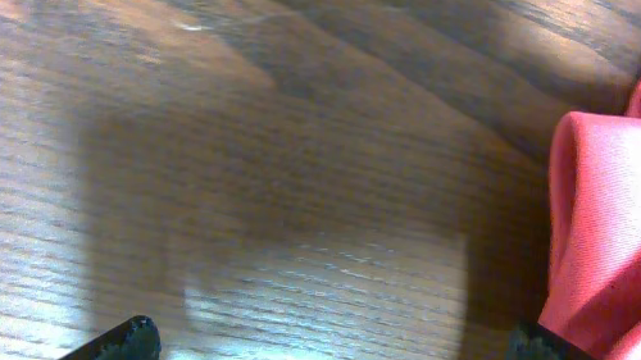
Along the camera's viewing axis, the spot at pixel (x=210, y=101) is 4.2 in out.
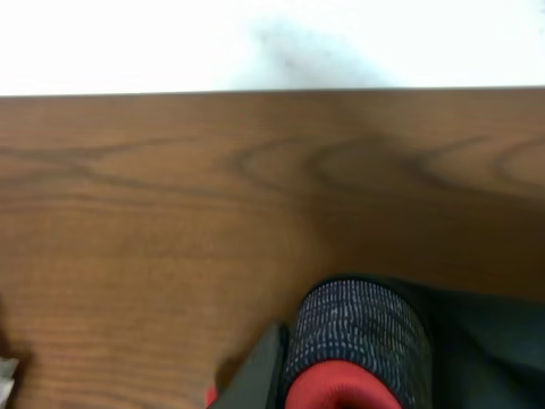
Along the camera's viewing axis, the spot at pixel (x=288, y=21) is 13.9 in out.
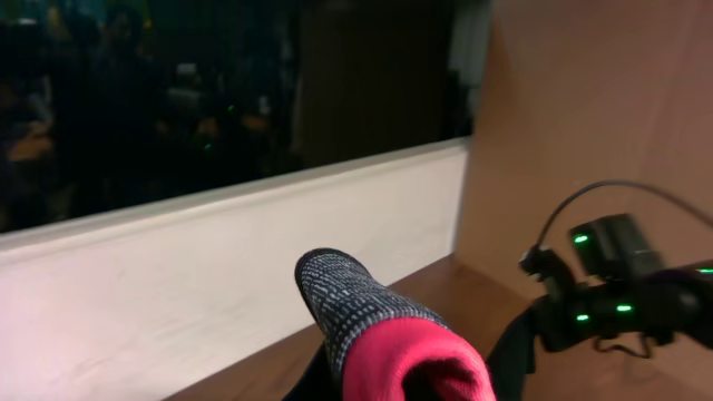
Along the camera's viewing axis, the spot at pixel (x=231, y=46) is 24.6 in out.
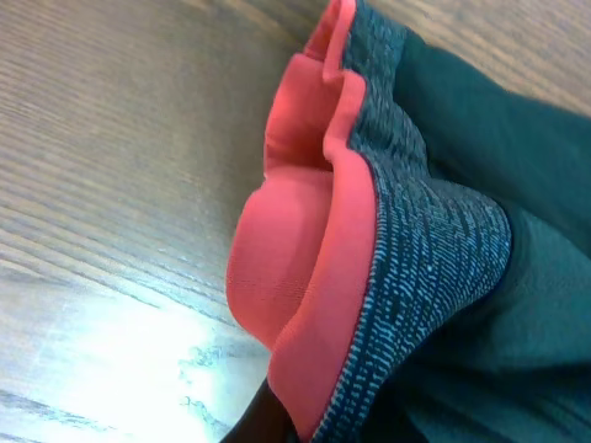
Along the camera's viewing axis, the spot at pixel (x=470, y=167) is 10.5 in out.
